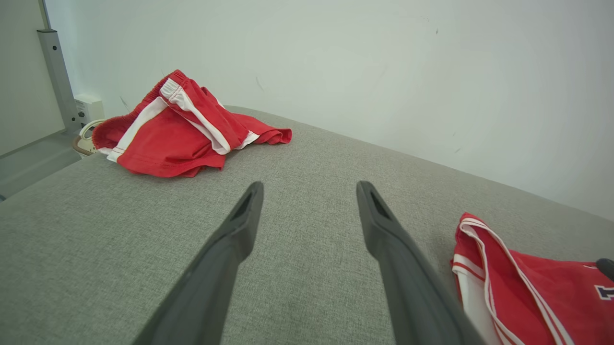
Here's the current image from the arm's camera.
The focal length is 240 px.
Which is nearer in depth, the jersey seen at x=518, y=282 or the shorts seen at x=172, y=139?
the jersey
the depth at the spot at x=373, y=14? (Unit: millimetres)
About 500 mm from the camera.
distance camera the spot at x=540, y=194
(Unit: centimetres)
The depth is 59.0 cm.
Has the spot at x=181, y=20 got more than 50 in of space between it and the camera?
Nope.
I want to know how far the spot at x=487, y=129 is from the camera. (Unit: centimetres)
55.1 cm.
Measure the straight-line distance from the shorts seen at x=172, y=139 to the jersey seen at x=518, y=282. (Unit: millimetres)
Looks like 358 mm.
